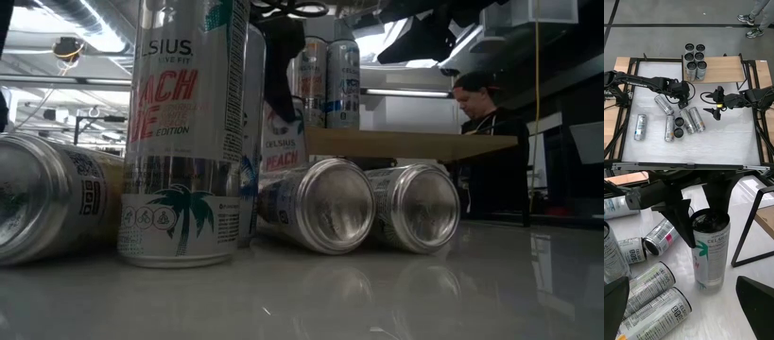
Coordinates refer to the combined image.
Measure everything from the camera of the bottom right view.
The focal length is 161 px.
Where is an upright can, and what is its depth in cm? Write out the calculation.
Position in the image: (710, 248)
Opposite edges: (691, 250), (727, 249)
Size in the image = sqrt((727 - 691)**2 + (250 - 249)**2) = 36 px
Real size ~ 5.3 cm
Distance = focal length * real size / size in the image = 161 * 5.3 / 36 = 23.7 cm
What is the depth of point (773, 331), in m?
0.074
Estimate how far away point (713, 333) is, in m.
0.277
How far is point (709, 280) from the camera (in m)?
0.280
